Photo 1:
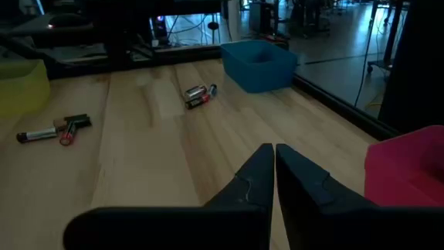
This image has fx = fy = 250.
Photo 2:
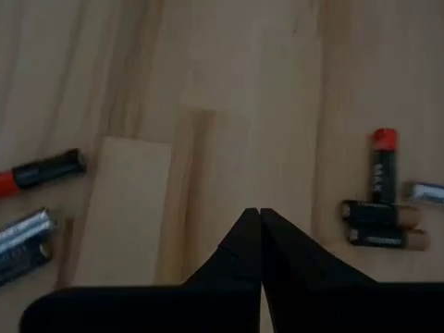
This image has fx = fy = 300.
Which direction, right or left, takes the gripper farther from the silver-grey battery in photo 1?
Right

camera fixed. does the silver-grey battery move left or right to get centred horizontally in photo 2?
Right

